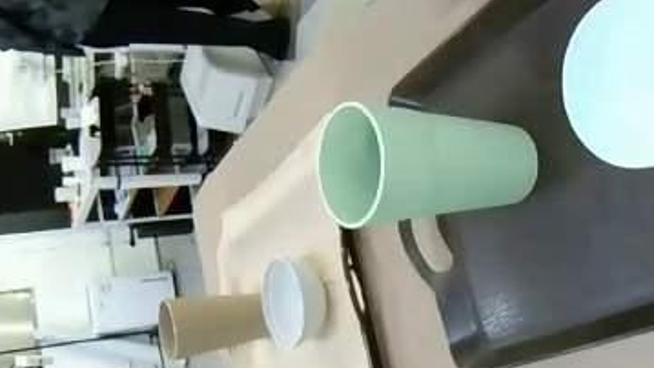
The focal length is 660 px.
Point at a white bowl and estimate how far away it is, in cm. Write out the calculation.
Position in the image: (294, 288)
Endpoints: (294, 261), (294, 347)
Size in the image = 347 - 261 = 86 px
Actual size ≈ 10.7 cm
Depth = focal length * actual size / size in the image = 660 * 10.7 / 86 = 82.1 cm
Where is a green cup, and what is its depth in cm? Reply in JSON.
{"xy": [390, 163], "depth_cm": 42.0}
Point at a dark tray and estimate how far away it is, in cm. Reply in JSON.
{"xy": [609, 254], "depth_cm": 48.1}
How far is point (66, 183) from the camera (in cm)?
309.4
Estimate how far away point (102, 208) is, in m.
3.427
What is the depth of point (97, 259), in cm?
398.3
